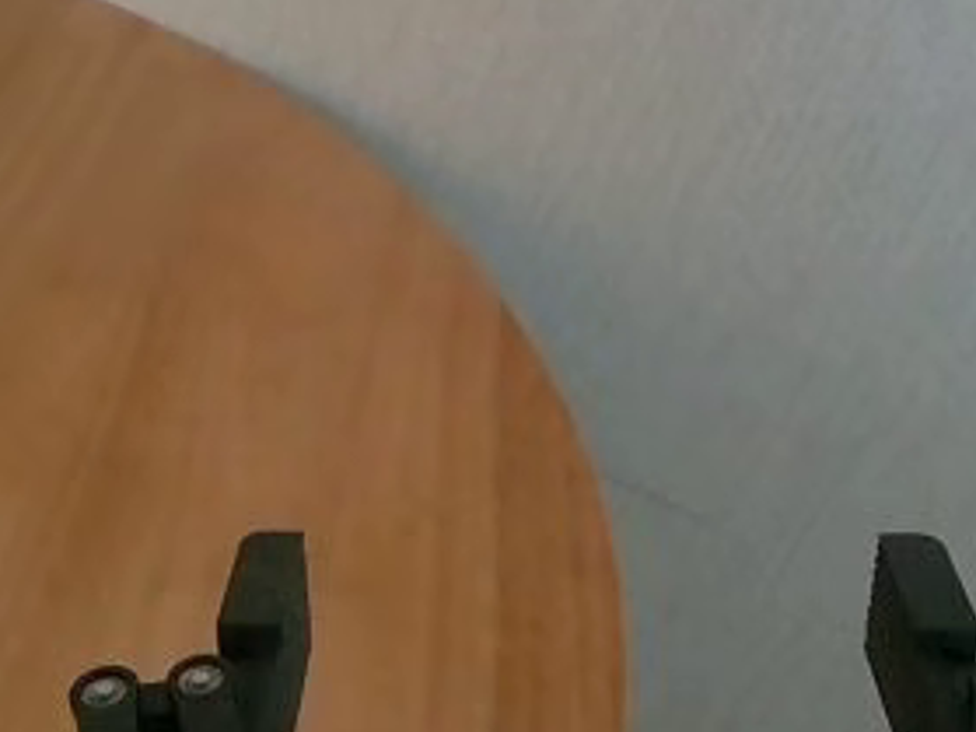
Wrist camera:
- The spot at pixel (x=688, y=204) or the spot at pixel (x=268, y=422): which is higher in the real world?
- The spot at pixel (x=688, y=204)
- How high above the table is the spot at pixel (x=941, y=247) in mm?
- Around 48 mm
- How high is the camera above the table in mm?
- Around 251 mm
